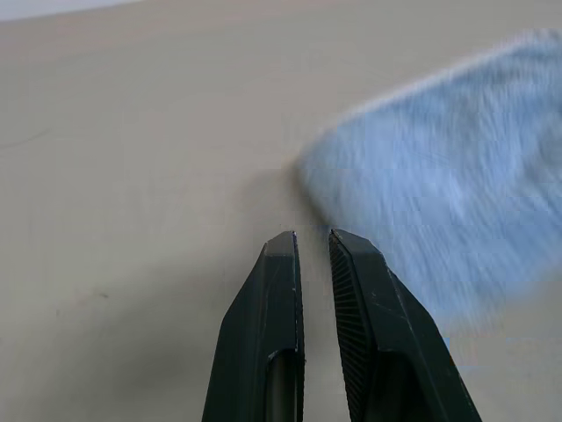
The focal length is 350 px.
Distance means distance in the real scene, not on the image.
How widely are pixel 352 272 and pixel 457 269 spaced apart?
0.180 feet

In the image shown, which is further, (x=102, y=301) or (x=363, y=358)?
(x=102, y=301)

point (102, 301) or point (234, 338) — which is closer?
point (234, 338)

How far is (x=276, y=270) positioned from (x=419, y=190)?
69 mm

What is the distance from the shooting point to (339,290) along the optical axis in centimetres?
8.1

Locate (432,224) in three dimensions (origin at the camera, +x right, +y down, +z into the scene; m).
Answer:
(0.050, 0.004, 0.114)

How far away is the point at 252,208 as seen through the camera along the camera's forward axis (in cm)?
16.8

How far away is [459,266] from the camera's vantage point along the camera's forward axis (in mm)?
110

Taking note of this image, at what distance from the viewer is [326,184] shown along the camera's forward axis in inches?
4.95

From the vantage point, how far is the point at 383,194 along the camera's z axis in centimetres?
11.9

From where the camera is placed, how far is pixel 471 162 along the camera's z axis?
0.422 ft

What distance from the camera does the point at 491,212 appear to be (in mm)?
118

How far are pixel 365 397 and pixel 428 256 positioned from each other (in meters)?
0.059

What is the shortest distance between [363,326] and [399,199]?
0.217 feet

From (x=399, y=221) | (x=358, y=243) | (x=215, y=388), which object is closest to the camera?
(x=215, y=388)

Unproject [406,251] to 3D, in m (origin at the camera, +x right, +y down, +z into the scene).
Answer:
(0.039, 0.012, 0.109)

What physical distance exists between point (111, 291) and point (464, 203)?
140 millimetres

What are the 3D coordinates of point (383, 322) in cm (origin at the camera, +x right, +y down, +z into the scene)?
(1.9, 2.0, 6.3)

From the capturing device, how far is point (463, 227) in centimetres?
11.5

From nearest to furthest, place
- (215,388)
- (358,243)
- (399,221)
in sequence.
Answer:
(215,388), (358,243), (399,221)

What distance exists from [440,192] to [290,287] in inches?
2.99

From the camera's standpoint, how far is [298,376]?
62mm
